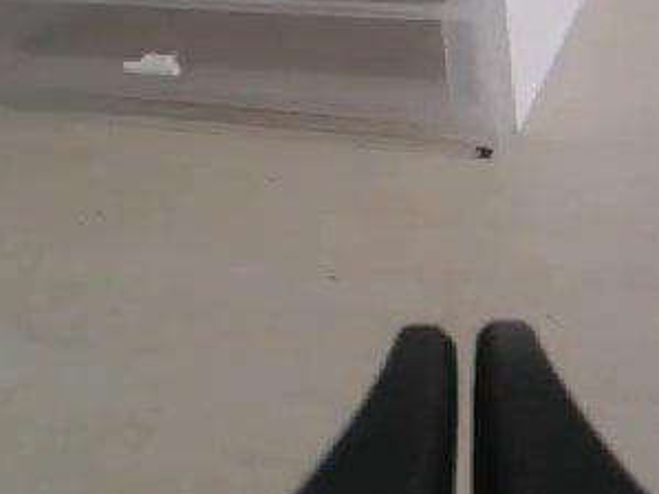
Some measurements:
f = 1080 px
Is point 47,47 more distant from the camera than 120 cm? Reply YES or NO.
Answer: NO
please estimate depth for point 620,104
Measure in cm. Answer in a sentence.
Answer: From where the picture was taken, point 620,104 is about 51.2 cm away.
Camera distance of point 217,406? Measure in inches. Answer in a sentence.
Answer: Along the camera's viewing axis, point 217,406 is 15.9 in out.
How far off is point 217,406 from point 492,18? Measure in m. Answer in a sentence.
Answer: Point 217,406 lies at a distance from point 492,18 of about 0.200 m.
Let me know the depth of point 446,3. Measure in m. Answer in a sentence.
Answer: The range from the camera to point 446,3 is 0.464 m.
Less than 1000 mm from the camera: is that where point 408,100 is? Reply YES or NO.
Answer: YES
